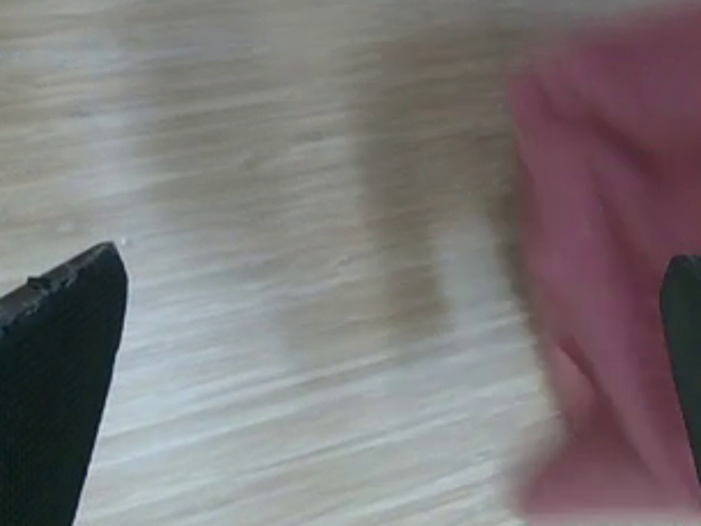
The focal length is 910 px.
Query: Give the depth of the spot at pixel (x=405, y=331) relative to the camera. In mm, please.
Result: 369 millimetres.
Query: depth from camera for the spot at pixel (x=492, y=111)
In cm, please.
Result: 36.7 centimetres.
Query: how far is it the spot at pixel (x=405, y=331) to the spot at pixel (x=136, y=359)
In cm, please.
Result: 10.4 centimetres.
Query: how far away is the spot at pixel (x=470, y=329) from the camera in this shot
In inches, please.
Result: 14.9 inches.
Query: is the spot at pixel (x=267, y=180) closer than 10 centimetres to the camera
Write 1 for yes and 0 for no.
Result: 0
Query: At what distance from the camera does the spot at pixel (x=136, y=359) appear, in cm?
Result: 33.4 centimetres.
